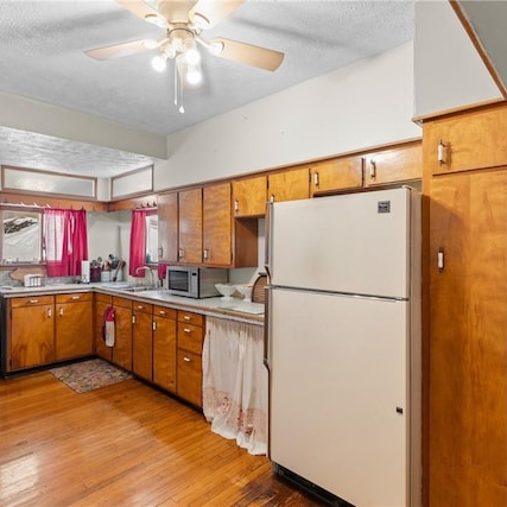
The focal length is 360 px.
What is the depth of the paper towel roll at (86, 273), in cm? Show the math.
Edges: (85, 259), (85, 283)
Actual span ≈ 33.3 cm
Apparent span = 283 - 259 = 24 px
Distance from the camera = focal length · actual span / apparent span = 360 · 33.3 / 24 = 499.5 cm
